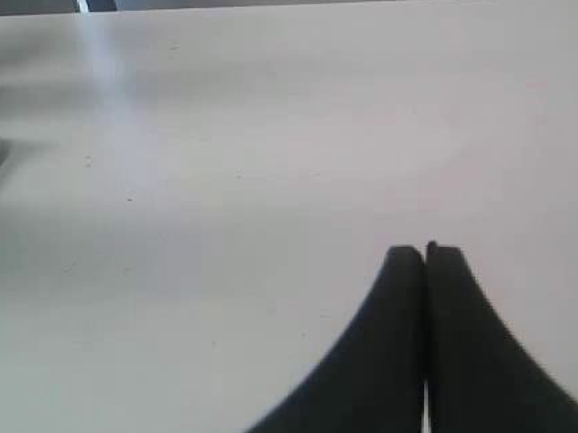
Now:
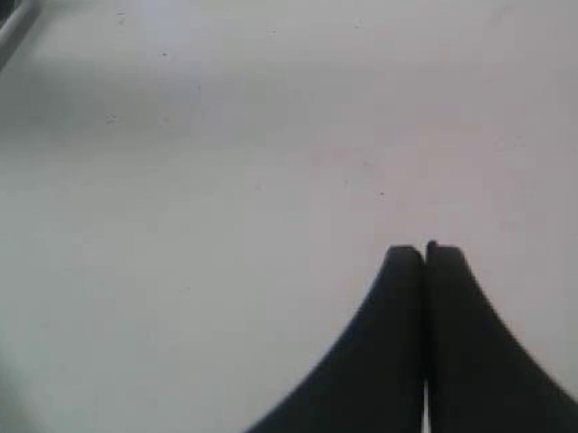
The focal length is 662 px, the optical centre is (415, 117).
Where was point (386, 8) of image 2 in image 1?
[349, 153]
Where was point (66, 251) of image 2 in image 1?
[16, 408]
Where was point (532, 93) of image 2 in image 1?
[485, 240]
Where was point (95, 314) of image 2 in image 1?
out of view
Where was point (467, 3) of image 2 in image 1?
[425, 149]
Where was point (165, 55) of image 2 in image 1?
[131, 200]
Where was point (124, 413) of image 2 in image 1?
out of view
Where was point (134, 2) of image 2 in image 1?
[104, 145]
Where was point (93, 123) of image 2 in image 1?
[53, 270]
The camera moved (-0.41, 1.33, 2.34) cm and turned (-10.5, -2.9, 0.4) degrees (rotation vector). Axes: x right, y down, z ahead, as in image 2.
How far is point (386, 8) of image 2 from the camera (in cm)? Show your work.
Match in image 1: (349, 153)
Lens distortion: small
With the camera's turn undone = (349, 153) rotated by (10.5, 2.9, -0.4) degrees = (382, 32)
Shift in y = 32 - 8 = 24 px
Pixels from centre = 32 - 117 = -85 px
Depth = (focal length * move down - pixels from centre * move ahead) / shift = (662 * 1.33 - (-85) * 2.34) / 24 = (880.46 - (-198.9)) / 24 = 1079.36 / 24 = 45.0 cm
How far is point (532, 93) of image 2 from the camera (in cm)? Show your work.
Match in image 1: (485, 240)
Lens distortion: small
With the camera's turn undone = (485, 240) rotated by (10.5, 2.9, -0.4) degrees = (518, 117)
Shift in y = 117 - 93 = 24 px
Pixels from centre = 117 - 117 = 0 px
Depth = (focal length * move down - pixels from centre * move ahead) / shift = (662 * 1.33 - 0 * 2.34) / 24 = (880.46 - 0) / 24 = 880.46 / 24 = 36.7 cm
